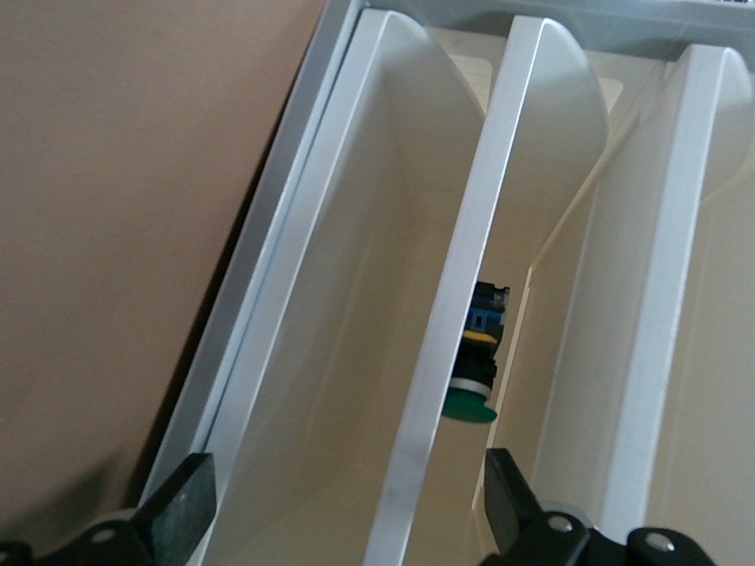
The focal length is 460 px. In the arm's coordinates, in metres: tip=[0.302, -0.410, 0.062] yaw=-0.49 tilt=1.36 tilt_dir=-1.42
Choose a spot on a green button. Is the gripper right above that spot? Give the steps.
Green button: at (468, 406)
Where the gripper would land: (253, 424)
Error right in the picture: about 0.056 m
Error up in the picture: about -0.058 m, ignoring height (the point only appears above the landing spot because of the viewpoint)
Picture right, in the arm's axes = (cos(yaw), sin(yaw)) = (cos(-0.49), sin(-0.49)) = (0.882, -0.471)
Picture up, in the arm's axes = (-sin(yaw), cos(yaw)) = (0.471, 0.882)
Move = error right * picture right + error up * picture up = 0.056 * (0.882, -0.471) + (-0.058) * (0.471, 0.882) = (0.022, -0.078) m
Target = tip + move = (0.302, -0.410) + (0.022, -0.078) = (0.324, -0.488) m
Distance to move = sqrt(0.022^2 + (-0.078)^2) = 0.081 m
Lined up (within 0.02 m)? 0.081 >= 0.02, so no
